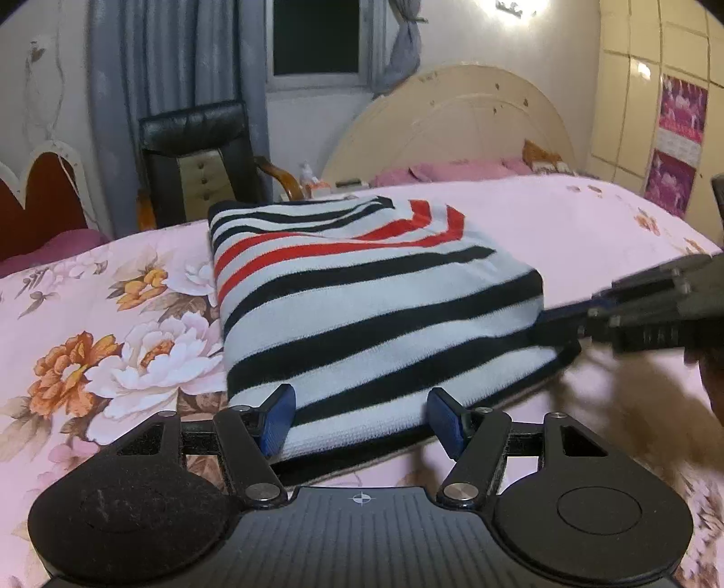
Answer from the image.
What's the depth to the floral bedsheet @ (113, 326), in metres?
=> 0.240 metres
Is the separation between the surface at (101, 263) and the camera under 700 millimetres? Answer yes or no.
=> Yes
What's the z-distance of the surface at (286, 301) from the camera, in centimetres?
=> 18.7 centimetres
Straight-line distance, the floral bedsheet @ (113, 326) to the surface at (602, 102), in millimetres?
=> 3087 millimetres
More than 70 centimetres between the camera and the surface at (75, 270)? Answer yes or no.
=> No
